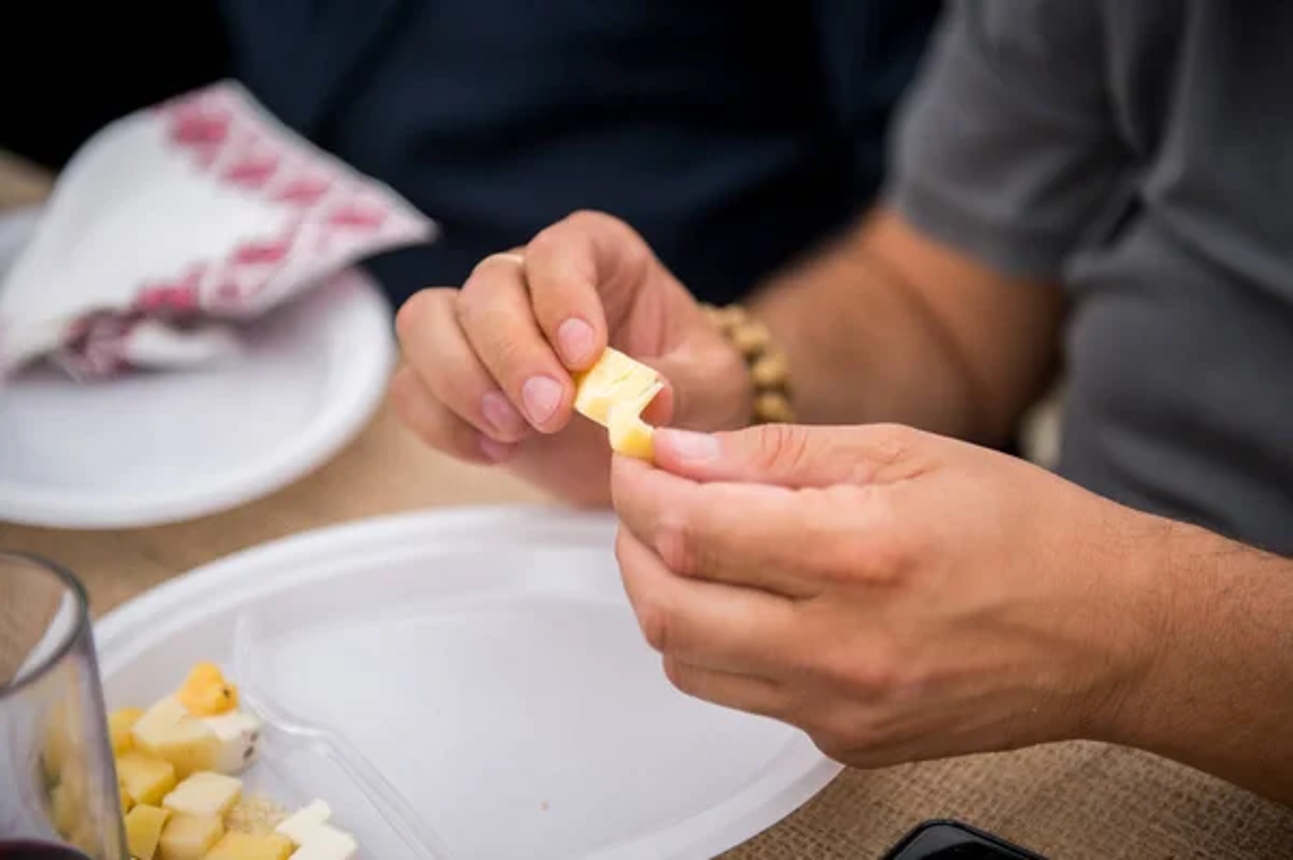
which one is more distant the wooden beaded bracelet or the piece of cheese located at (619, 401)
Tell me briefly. It would be the wooden beaded bracelet.
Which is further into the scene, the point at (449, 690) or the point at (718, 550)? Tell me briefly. The point at (449, 690), by depth.
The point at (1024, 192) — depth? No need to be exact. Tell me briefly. It's about 79 cm away.
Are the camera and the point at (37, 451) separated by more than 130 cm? no
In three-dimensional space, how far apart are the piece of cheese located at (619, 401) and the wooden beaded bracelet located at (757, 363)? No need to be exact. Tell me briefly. Close to 15 cm.
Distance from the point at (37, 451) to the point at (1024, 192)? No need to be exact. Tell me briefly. Estimated: 37 cm.
